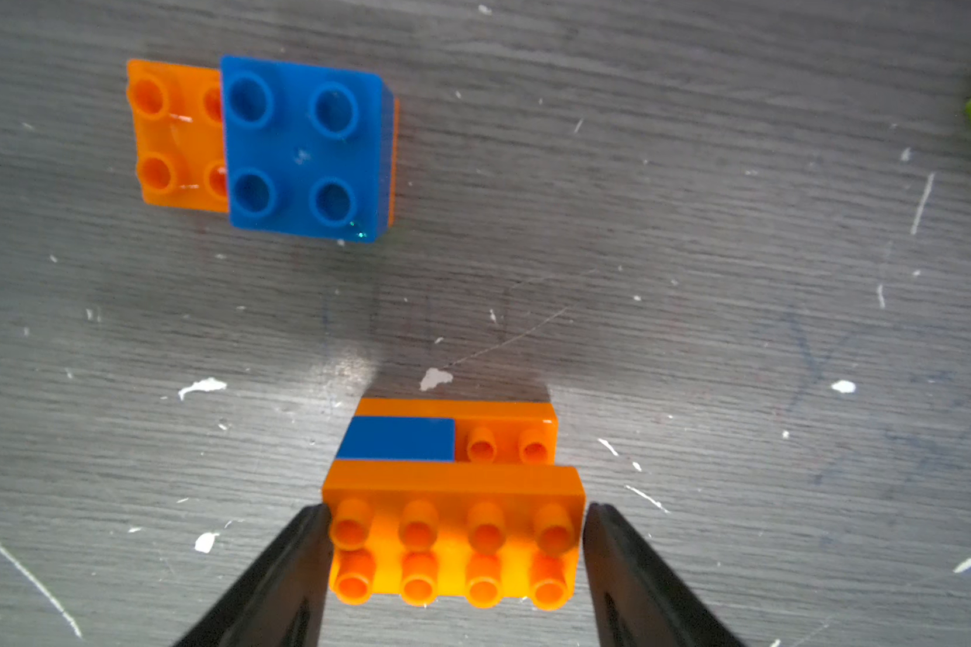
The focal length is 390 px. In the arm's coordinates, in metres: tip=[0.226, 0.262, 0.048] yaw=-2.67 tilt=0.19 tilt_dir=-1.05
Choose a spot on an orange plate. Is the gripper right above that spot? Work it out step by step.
Orange plate: at (173, 134)
Going straight down, the gripper lands at: (475, 522)
Error right in the picture ≈ -0.075 m
Error up in the picture ≈ 0.084 m
Picture right, in the arm's axes = (cos(yaw), sin(yaw)) = (cos(-2.67), sin(-2.67)) = (-0.891, -0.454)
Picture up, in the arm's axes = (-sin(yaw), cos(yaw)) = (0.454, -0.891)
Move = error right × picture right + error up × picture up = -0.075 × (-0.891, -0.454) + 0.084 × (0.454, -0.891) = (0.105, -0.041) m
New position = tip + move = (0.226, 0.262) + (0.105, -0.041) = (0.331, 0.221) m
Length of the move = √(0.105² + (-0.041)²) = 0.113 m
Lined up (within 0.02 m)? 0.113 ≥ 0.02, so no
